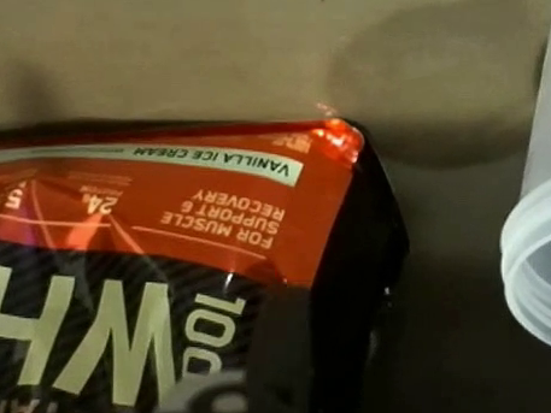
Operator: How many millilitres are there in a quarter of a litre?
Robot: 250 millilitres
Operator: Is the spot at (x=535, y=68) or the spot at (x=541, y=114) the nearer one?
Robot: The spot at (x=541, y=114).
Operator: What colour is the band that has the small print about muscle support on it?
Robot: Orange-red
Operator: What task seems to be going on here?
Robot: Possibly handling or packing a bag of powder
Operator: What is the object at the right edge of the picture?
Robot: A whitish, translucent plastic container
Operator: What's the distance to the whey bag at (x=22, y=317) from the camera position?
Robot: 40.7 centimetres.
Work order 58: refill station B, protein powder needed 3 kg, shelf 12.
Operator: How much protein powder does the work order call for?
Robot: The work order calls for 3 kg of protein powder.
